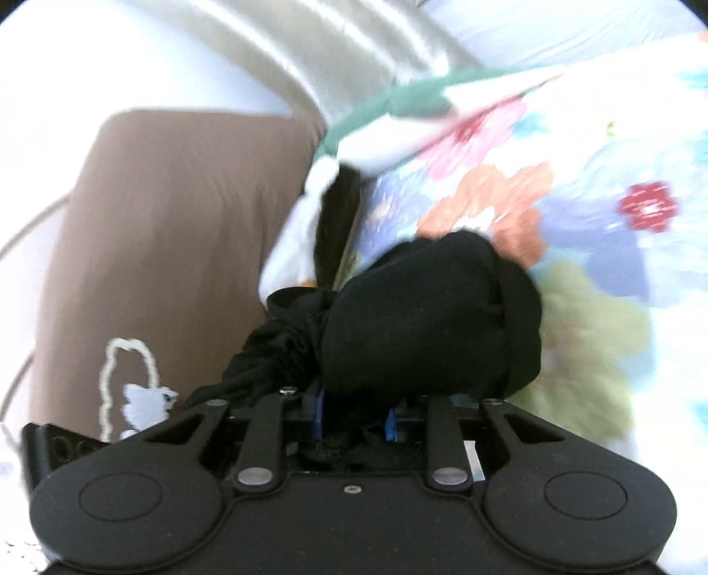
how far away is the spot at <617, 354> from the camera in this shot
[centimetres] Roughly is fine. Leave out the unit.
14
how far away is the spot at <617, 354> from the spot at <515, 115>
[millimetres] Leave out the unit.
300
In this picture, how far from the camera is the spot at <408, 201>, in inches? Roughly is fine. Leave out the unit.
15
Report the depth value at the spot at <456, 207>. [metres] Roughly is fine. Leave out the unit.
0.31
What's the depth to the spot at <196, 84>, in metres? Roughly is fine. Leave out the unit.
0.48
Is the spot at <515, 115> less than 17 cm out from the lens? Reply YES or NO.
NO
